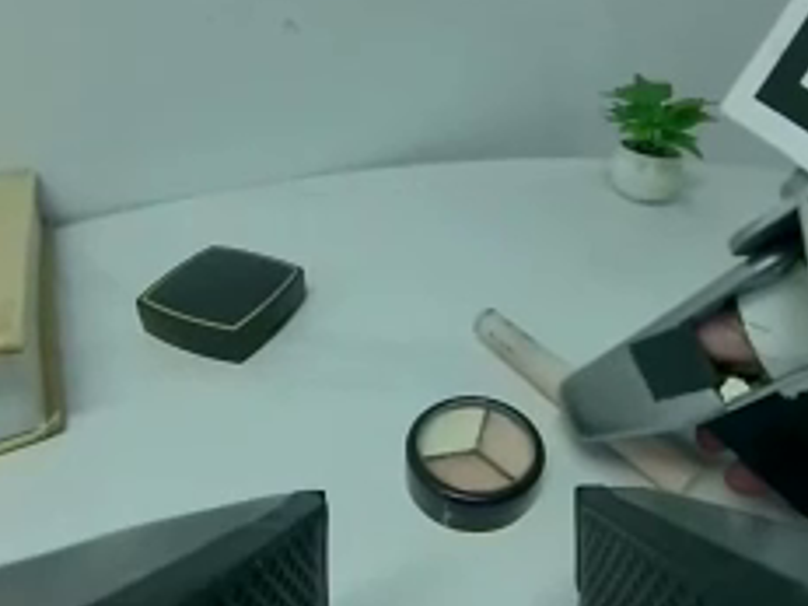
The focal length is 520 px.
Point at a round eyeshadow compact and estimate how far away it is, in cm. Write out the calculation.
Location: (477, 453)
Opposite edges: (407, 464), (543, 464)
Span in pixels = 543 - 407 = 136 px
True span: about 4.7 cm
Distance from the camera = focal length * true span / span in pixels = 520 * 4.7 / 136 = 18.0 cm
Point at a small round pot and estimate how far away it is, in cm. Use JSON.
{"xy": [648, 180], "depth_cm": 41.7}
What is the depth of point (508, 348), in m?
0.25
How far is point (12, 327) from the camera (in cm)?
16.3
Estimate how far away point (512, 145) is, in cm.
55.4
